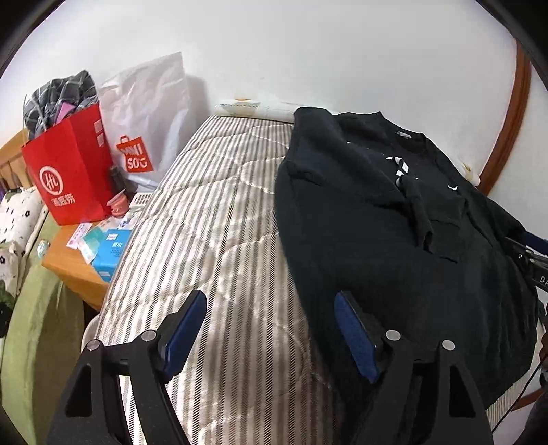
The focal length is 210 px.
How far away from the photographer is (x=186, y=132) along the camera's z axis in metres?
0.390

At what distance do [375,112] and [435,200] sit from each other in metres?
0.320

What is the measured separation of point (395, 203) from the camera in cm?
22.0

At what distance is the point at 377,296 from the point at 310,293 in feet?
0.174

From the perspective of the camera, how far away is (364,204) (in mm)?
219

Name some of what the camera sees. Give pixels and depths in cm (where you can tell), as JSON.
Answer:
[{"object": "green cushion", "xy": [31, 335]}, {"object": "striped bed", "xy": [212, 212], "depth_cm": 20.9}, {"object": "small wooden table", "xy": [75, 270]}, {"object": "white shopping bag", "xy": [147, 130], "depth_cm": 32.3}, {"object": "red paper bag", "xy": [69, 171]}]

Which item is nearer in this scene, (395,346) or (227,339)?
(395,346)

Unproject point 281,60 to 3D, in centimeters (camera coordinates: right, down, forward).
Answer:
(2.1, -37.4, 33.2)

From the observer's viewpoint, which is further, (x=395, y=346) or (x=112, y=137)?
(x=112, y=137)

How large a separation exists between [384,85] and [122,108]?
1.842 ft

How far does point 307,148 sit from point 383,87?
1.035 feet

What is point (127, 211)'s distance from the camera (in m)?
0.392

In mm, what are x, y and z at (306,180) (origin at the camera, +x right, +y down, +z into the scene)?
(42, -65, 238)

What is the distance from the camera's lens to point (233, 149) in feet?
0.980

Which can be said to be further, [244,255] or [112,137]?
[112,137]

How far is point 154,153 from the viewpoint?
1.187 ft

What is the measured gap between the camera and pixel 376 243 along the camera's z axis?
17.8 centimetres

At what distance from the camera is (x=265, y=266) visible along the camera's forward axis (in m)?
0.175
